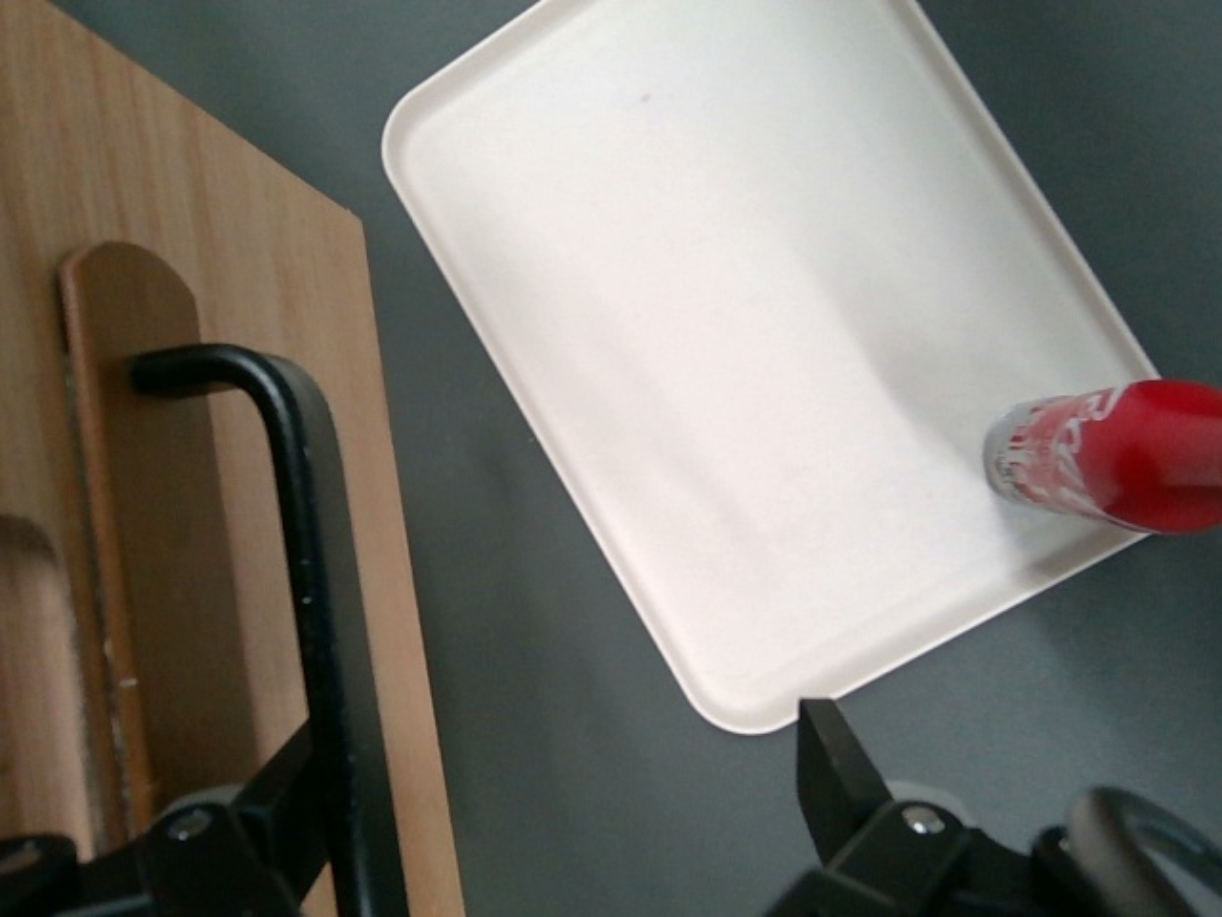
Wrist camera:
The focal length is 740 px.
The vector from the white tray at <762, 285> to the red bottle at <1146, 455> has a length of 19.5 centimetres.
